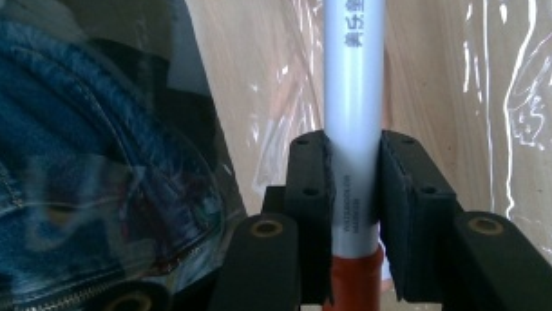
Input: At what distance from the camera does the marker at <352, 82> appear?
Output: 0.098m.
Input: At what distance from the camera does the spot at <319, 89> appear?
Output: 0.216m.
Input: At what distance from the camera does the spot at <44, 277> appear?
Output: 0.205m.
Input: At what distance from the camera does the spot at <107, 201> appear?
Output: 0.259m.
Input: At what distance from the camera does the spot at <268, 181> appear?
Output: 0.234m.
